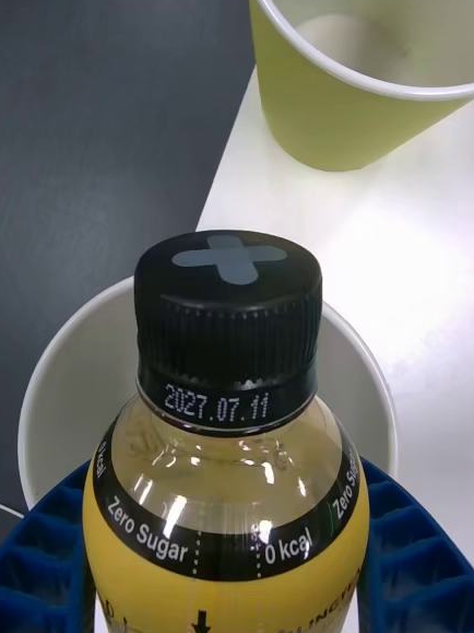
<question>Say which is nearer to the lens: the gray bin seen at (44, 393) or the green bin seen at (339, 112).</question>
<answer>gray bin</answer>
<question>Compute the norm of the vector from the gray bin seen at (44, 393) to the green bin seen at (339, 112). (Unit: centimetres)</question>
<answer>24.7</answer>
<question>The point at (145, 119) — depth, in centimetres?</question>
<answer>46.0</answer>
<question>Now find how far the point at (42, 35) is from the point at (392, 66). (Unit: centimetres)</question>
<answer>37.5</answer>
